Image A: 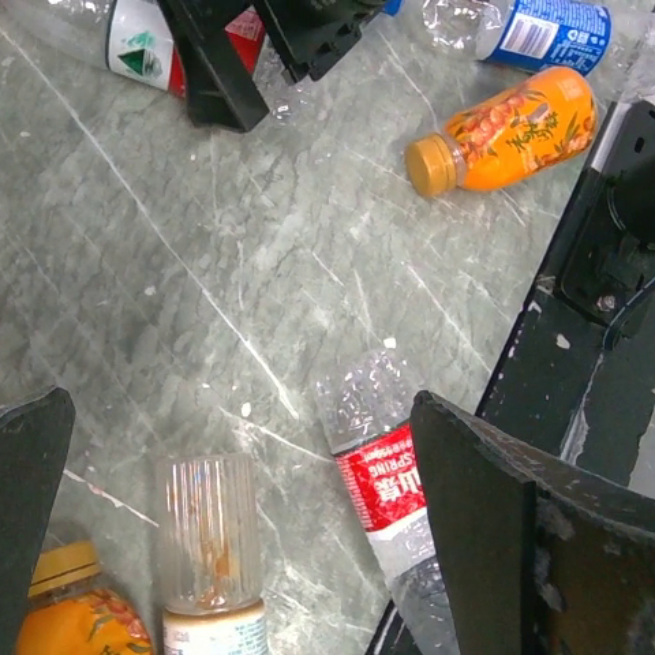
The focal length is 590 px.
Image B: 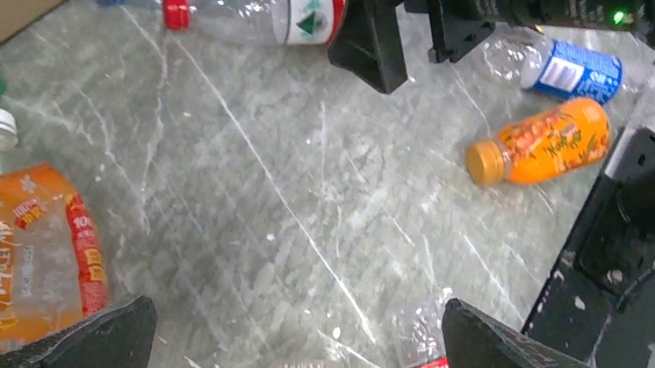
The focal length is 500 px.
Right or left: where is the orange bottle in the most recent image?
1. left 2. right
2.
